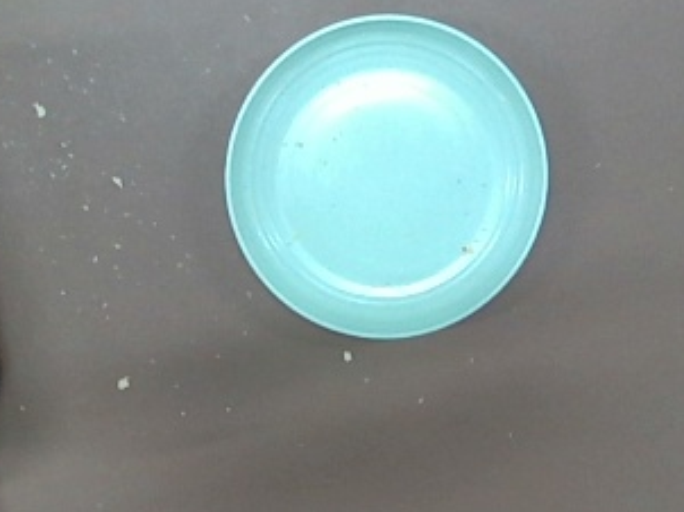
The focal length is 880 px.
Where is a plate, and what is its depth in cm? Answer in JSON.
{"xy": [386, 150], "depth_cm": 55.5}
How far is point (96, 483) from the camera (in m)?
0.604
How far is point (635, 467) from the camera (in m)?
0.600
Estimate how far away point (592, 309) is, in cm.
57.9
